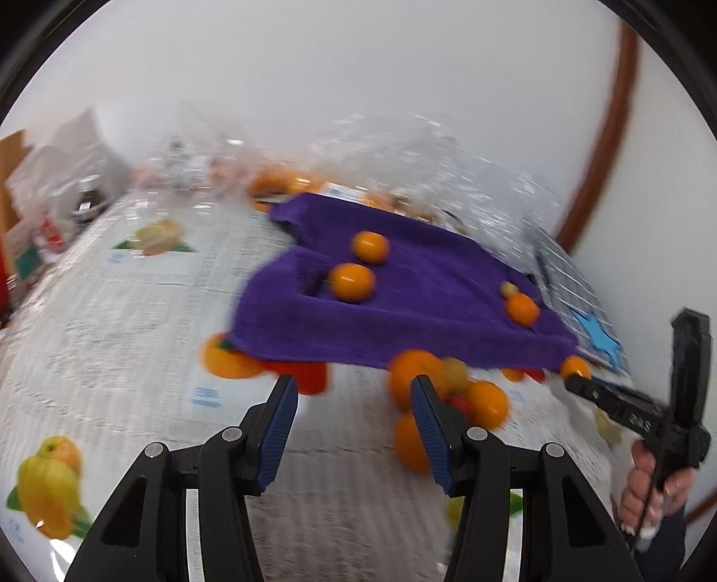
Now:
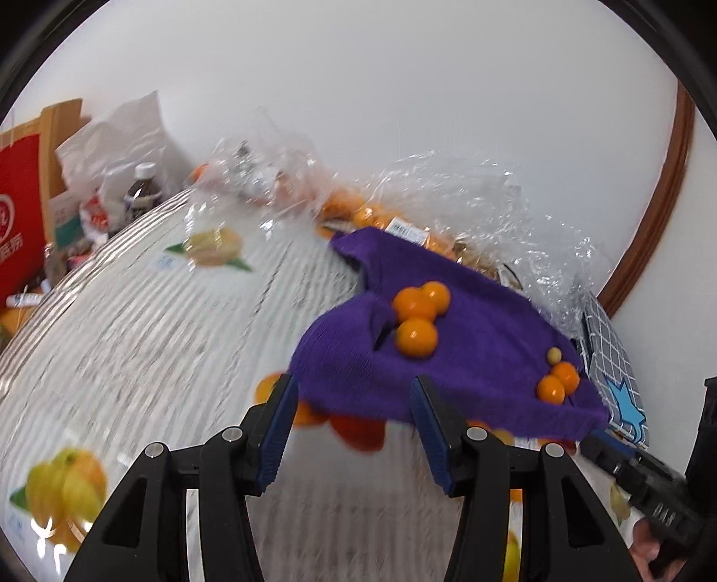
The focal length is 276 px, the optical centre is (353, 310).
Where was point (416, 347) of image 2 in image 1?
[352, 290]
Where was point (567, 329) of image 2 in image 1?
[521, 265]
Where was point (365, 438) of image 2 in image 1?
[309, 381]
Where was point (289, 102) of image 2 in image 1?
[217, 93]
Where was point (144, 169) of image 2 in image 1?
[87, 181]
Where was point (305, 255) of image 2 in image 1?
[244, 230]
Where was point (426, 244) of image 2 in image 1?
[361, 201]
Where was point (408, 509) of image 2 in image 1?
[365, 445]
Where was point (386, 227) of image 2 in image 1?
[318, 191]
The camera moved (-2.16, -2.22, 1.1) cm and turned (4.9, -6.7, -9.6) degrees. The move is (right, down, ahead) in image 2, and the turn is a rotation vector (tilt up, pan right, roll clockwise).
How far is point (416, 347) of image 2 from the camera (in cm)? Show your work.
Same point in image 1: (352, 290)
Lens distortion: small
With the camera's turn undone = (352, 290) rotated by (-4.9, 6.7, 9.6) degrees = (386, 316)
Shift in y = 316 - 347 = -31 px
Pixels from centre = 316 - 310 = 6 px
Depth = (focal length * move down - pixels from centre * move ahead) / shift = (276 * (-2.22) - 6 * 1.1) / (-31) = (-612.72 - 6.6) / (-31) = -619.32 / (-31) = 20.0 cm
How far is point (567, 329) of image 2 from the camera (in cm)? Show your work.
Same point in image 1: (521, 265)
Lens distortion: too large to triangulate
Depth ≈ 33.0 cm
